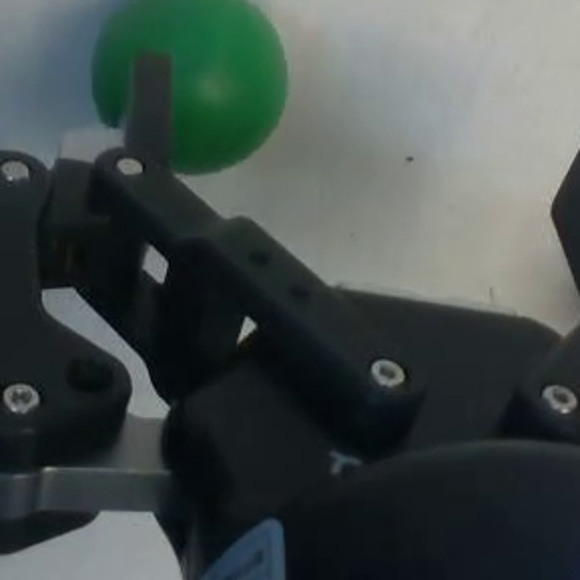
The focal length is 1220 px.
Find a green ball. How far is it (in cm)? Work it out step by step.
Position in the image: (223, 47)
Edge pixels: (110, 19), (276, 124)
Size in pixels = √((276 − 110)² + (124 − 19)²) = 196 px
Actual size ≈ 4.4 cm
Depth = focal length × actual size / size in pixels = 1220 × 4.4 / 196 = 27.4 cm
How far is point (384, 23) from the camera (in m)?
0.301
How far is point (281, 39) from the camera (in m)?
0.303
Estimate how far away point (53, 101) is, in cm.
31.1
